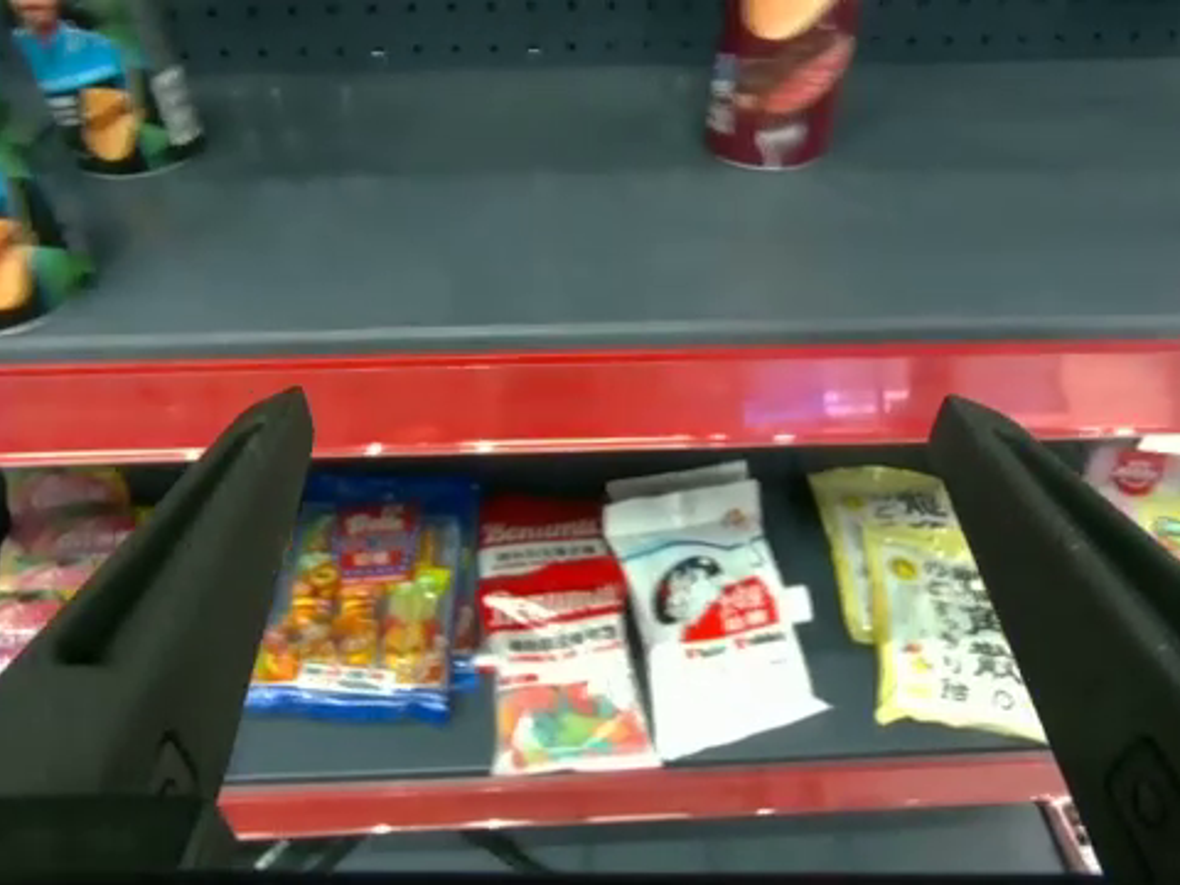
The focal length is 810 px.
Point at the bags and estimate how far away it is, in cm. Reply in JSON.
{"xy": [519, 642], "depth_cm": 63.2}
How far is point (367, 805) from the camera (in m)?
0.595
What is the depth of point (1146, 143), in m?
0.433
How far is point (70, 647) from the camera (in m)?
0.079
